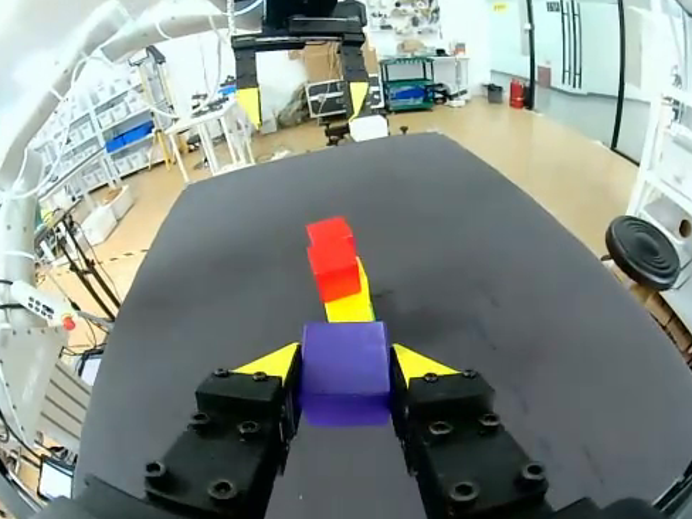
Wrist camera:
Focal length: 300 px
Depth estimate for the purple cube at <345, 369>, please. 0.09 m, roughly.
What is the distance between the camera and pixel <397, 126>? That's 3.18 m.
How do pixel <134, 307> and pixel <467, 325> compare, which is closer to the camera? Pixel <467, 325> is closer.
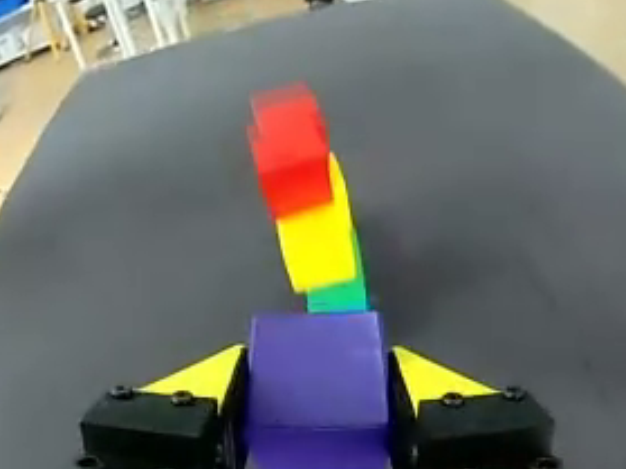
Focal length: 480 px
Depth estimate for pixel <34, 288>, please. 0.34 m, roughly.
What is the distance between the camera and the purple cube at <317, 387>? That's 0.10 m.
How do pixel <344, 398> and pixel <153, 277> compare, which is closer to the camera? Pixel <344, 398> is closer.
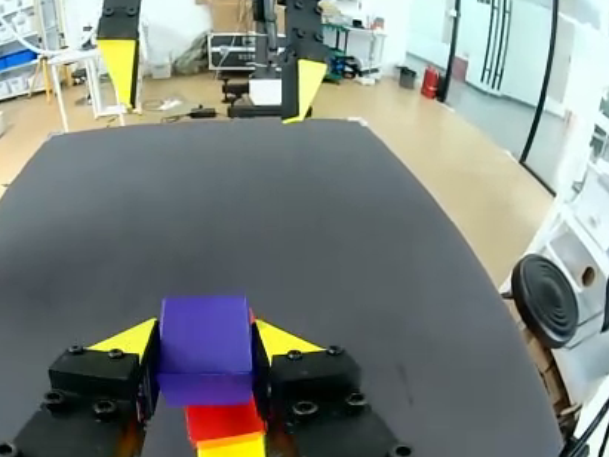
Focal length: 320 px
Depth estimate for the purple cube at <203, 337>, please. 0.09 m, roughly.
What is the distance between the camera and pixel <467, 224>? That's 1.84 m.
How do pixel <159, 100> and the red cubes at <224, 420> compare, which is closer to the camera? The red cubes at <224, 420> is closer.
